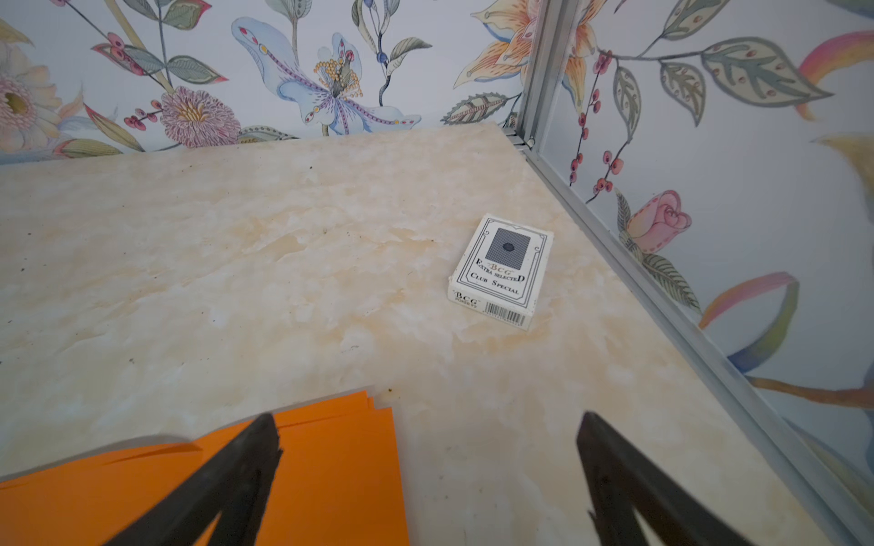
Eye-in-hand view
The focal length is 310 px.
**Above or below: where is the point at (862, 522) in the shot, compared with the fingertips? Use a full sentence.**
The point at (862, 522) appears below the fingertips in the shot.

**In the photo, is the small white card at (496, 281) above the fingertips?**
Yes.

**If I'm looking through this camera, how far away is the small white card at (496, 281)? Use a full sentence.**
Looking through the camera, the small white card at (496, 281) is about 241 millimetres away.

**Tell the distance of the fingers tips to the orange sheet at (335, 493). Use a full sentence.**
The orange sheet at (335, 493) sits 96 millimetres from the gripper's fingertips.

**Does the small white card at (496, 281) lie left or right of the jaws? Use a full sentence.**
In this image, the small white card at (496, 281) sits on the gripper's right.

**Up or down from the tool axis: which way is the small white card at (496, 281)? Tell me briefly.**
It's down.

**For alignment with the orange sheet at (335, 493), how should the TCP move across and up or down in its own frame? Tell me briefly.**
It's 47 millimetres to the left and 80 millimetres down.

